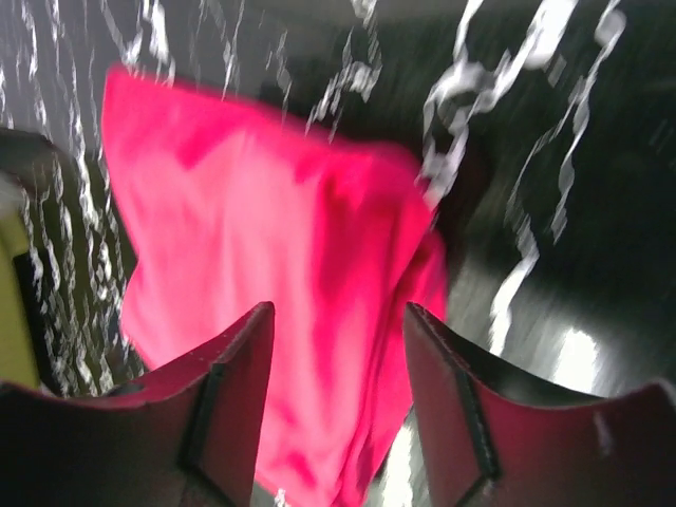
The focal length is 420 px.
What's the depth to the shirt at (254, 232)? Close to 7.3 inches.
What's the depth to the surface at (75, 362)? Close to 19.3 inches.
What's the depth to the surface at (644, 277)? Close to 5.3 inches.
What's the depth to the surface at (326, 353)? Close to 7.2 inches.
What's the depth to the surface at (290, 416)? Close to 8.3 inches.
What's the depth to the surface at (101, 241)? Close to 14.4 inches.
